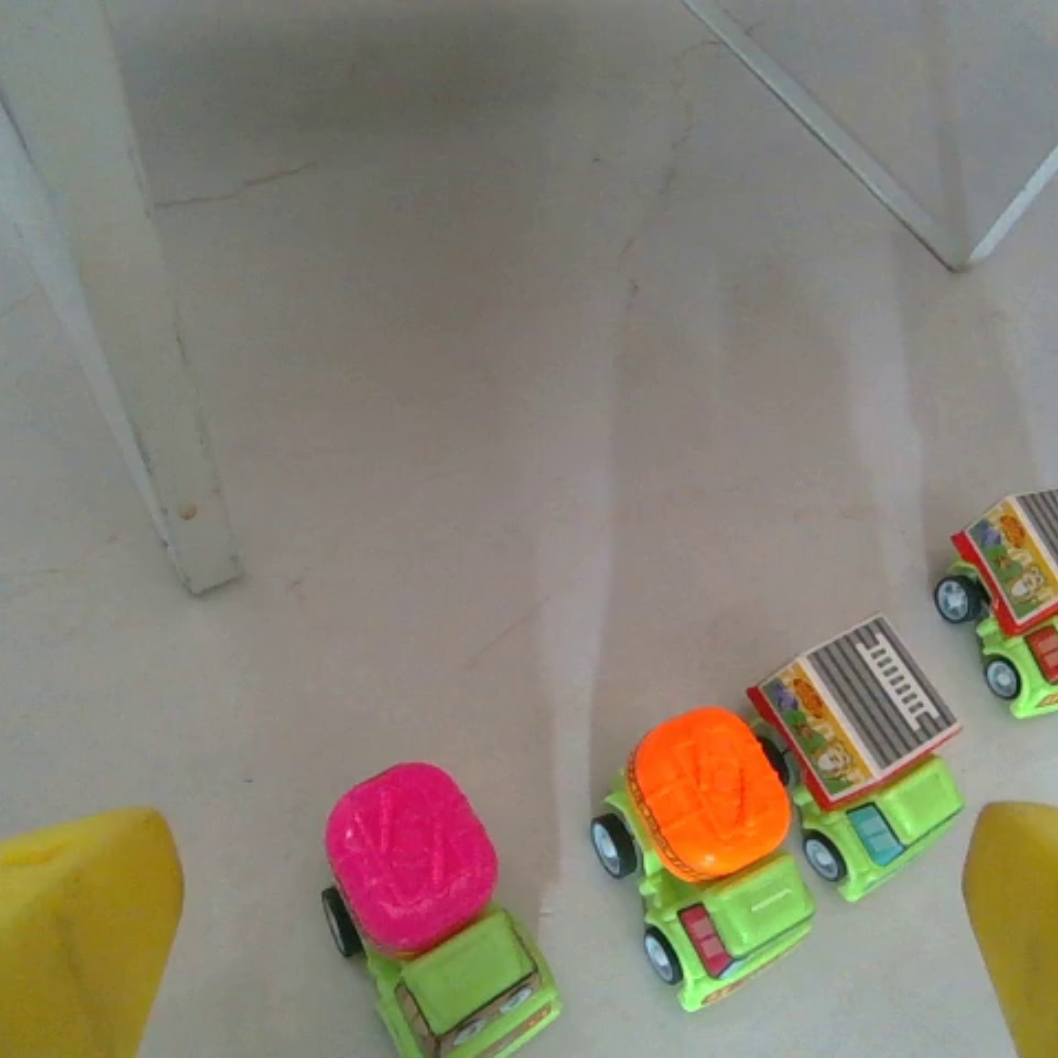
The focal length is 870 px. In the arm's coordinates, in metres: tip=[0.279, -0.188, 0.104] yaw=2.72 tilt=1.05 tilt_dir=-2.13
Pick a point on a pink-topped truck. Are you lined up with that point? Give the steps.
Pink-topped truck: pixel (435, 904)
Spot straight below the gripper: (485, 937)
Error right in the image ≈ -0.008 m
Error up in the image ≈ 0.004 m
Image right, in the arm's axes = (cos(yaw), sin(yaw)) = (cos(2.72), sin(2.72)) = (-0.912, 0.409)
Image up, in the arm's axes = (-sin(yaw), cos(yaw)) = (-0.409, -0.912)
Move = error right × image right + error up × image up = -0.008 × (-0.912, 0.409) + 0.004 × (-0.409, -0.912) = (0.006, -0.007) m
New position = tip + move = (0.279, -0.188) + (0.006, -0.007) = (0.285, -0.195) m
Length of the move = √(0.006² + (-0.007)²) = 0.009 m
Lined up (within 0.02 m)? 0.009 < 0.02, so yes
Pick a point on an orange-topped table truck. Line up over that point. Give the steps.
Orange-topped table truck: pixel (710, 849)
Spot straight below the gripper: (485, 937)
Error right in the image ≈ 0.039 m
Error up in the image ≈ 0.015 m
Image right, in the arm's axes = (cos(yaw), sin(yaw)) = (cos(2.72), sin(2.72)) = (-0.912, 0.409)
Image up, in the arm's axes = (-sin(yaw), cos(yaw)) = (-0.409, -0.912)
Move = error right × image right + error up × image up = 0.039 × (-0.912, 0.409) + 0.015 × (-0.409, -0.912) = (-0.042, 0.002) m
New position = tip + move = (0.279, -0.188) + (-0.042, 0.002) = (0.237, -0.186) m
Length of the move = √((-0.042)² + 0.002²) = 0.042 m
Lined up before the move (within 0.02 m)? 0.042 ≥ 0.02, so no
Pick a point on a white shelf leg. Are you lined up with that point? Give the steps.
White shelf leg: pixel (115, 331)
Spot straight below the gripper: (485, 937)
Error right in the image ≈ -0.065 m
Error up in the image ≈ 0.069 m
Image right, in the arm's axes = (cos(yaw), sin(yaw)) = (cos(2.72), sin(2.72)) = (-0.912, 0.409)
Image up, in the arm's axes = (-sin(yaw), cos(yaw)) = (-0.409, -0.912)
Move = error right × image right + error up × image up = -0.065 × (-0.912, 0.409) + 0.069 × (-0.409, -0.912) = (0.031, -0.090) m
New position = tip + move = (0.279, -0.188) + (0.031, -0.090) = (0.310, -0.278) m
Length of the move = √(0.031² + (-0.090)²) = 0.095 m
Lined up (within 0.02 m)? 0.095 ≥ 0.02, so no
